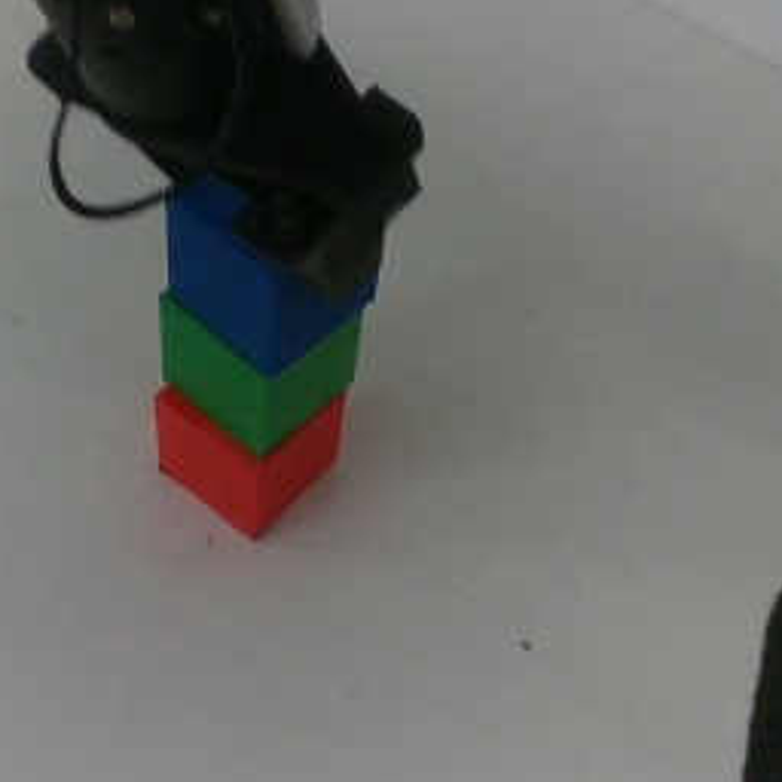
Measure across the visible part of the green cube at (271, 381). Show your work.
Real size ≈ 6.3 cm
Edge pixels: (164, 370), (343, 389)
Size in the image = √((343 - 164)² + (389 - 370)²) = 180 px
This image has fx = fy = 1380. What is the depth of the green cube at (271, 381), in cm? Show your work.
Distance = focal length · real size / size in the image = 1380 · 6.3 / 180 = 48.3 cm
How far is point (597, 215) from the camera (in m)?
0.630
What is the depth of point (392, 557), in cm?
51.6
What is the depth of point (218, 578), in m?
0.507
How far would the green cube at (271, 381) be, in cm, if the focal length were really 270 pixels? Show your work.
Distance = focal length · real size / size in the image = 270 · 6.3 / 180 = 9.4 cm
